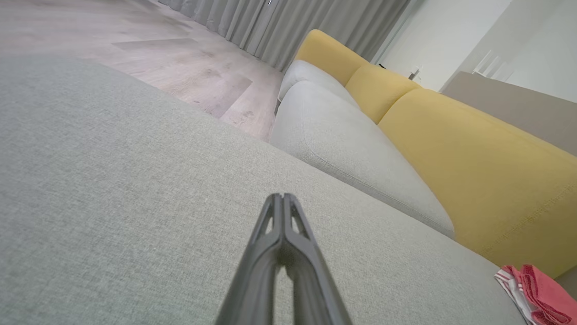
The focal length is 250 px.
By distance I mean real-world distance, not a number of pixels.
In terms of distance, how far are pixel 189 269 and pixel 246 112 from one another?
1.489 meters

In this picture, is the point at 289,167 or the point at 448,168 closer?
the point at 289,167

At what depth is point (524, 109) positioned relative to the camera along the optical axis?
1.159 m

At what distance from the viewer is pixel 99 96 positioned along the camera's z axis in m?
0.277

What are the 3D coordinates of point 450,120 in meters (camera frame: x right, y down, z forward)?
(0.688, -0.178, 1.091)

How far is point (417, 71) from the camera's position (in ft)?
7.213

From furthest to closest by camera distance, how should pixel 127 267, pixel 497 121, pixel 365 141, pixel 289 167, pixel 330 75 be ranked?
pixel 330 75
pixel 497 121
pixel 365 141
pixel 289 167
pixel 127 267

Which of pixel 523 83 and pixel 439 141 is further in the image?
pixel 523 83

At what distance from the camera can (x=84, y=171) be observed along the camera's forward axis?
180 millimetres

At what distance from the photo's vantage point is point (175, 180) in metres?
0.220

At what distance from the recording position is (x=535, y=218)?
0.636 meters

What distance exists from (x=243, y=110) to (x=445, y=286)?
1.451 meters

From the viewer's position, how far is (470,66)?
1.716 meters

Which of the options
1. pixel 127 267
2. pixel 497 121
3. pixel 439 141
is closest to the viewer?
pixel 127 267

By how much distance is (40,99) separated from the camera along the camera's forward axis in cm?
22.4

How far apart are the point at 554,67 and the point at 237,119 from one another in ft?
5.814

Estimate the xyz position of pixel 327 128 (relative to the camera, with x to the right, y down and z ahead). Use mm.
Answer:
(118, -102, 773)

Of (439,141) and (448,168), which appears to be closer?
(448,168)

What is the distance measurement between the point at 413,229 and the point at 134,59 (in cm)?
155.4

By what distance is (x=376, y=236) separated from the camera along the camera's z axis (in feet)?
1.047

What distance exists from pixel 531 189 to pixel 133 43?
78.26 inches

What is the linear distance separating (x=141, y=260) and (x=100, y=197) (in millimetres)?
58

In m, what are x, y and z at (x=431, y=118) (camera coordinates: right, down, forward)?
(0.672, -0.207, 1.210)
